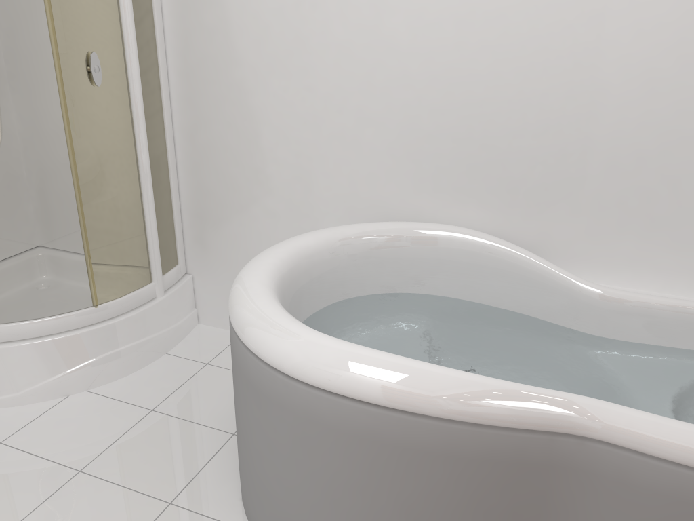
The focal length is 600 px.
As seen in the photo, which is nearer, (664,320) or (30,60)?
(664,320)

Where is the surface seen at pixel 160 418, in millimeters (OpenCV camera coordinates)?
(-639, 544, 2065)

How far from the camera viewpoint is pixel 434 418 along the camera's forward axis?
1.18m

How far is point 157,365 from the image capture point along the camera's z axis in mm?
2381

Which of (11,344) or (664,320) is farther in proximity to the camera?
(11,344)

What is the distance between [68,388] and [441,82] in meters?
1.69

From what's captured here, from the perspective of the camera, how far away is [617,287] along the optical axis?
1.94m

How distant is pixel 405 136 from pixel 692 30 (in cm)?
87

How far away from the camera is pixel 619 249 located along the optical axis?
6.26 feet

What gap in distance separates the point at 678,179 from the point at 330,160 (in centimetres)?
112

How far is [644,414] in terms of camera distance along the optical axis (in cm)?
118

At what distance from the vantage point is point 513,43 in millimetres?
1820

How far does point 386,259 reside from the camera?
1.98 metres

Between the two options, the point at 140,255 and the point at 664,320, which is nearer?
the point at 664,320

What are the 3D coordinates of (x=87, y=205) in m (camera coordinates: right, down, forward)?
(-0.89, -0.19, 2.05)

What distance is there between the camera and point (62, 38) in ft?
6.08

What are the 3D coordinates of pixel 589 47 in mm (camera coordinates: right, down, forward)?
(704, -619, 1746)

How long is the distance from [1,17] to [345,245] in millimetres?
1843

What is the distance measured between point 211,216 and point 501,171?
1187 mm

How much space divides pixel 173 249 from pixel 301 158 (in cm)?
70

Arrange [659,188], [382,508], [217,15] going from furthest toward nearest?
[217,15] → [659,188] → [382,508]

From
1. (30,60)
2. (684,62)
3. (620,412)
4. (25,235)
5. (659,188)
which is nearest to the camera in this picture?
(620,412)

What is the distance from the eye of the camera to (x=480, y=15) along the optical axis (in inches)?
72.0
